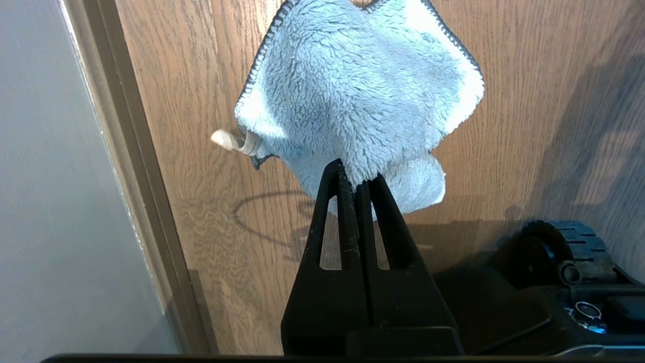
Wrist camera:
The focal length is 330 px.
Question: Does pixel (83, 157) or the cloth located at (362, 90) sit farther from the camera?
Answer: pixel (83, 157)

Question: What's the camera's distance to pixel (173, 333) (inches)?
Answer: 22.1

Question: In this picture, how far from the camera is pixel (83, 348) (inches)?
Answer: 14.6

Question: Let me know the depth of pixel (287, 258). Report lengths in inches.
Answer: 22.6

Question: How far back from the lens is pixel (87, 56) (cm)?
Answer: 35.8

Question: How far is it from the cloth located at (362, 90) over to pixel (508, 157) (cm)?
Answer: 43.0

